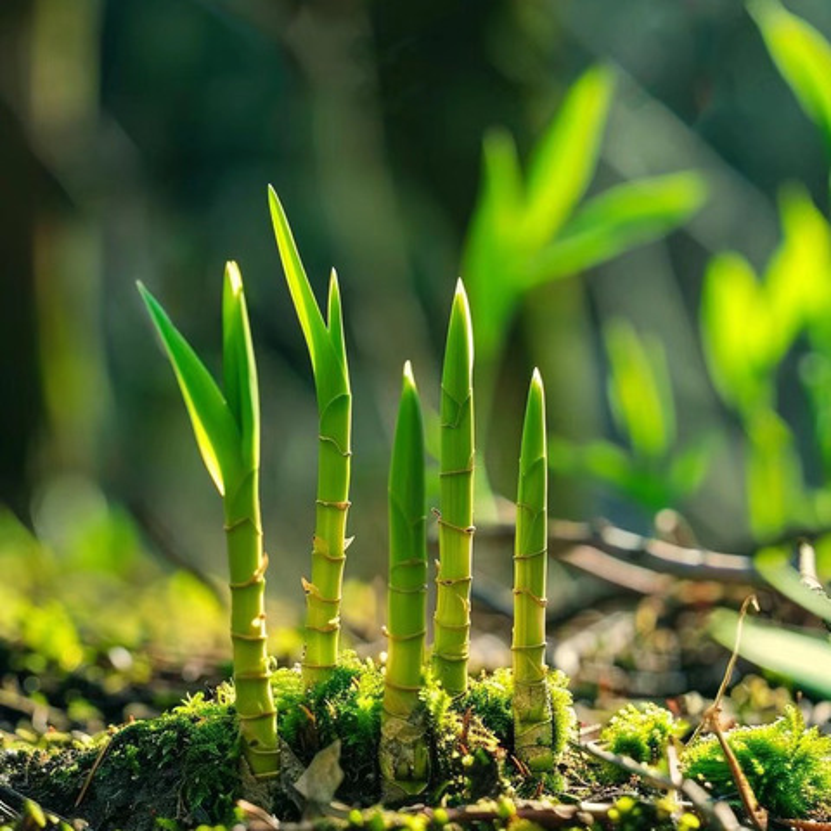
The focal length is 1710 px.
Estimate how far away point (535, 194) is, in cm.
76.7
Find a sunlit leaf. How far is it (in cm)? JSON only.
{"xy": [496, 243], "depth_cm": 75.4}
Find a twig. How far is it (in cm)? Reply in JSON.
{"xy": [639, 551], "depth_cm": 67.6}
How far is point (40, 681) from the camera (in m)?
0.62
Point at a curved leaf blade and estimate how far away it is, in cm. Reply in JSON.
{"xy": [199, 400], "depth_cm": 40.6}
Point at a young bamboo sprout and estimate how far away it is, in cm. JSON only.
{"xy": [239, 499], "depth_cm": 41.8}
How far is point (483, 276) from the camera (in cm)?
75.4
